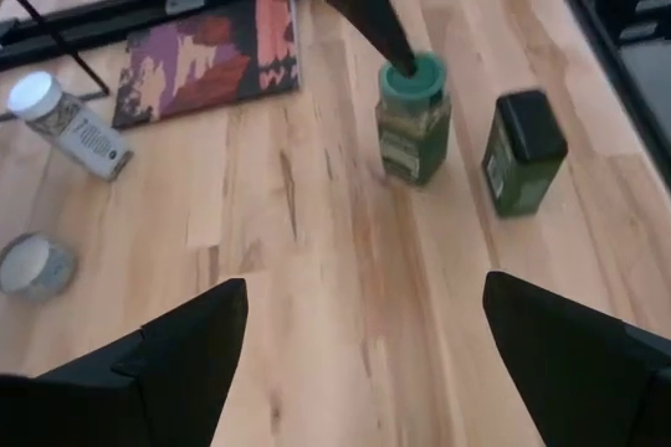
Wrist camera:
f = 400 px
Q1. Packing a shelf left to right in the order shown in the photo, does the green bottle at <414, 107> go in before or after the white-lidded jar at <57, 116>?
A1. After

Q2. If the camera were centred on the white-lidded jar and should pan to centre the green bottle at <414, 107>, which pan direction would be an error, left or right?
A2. Left

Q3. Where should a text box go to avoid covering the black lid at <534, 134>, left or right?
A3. Left

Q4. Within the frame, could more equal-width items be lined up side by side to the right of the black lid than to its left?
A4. No

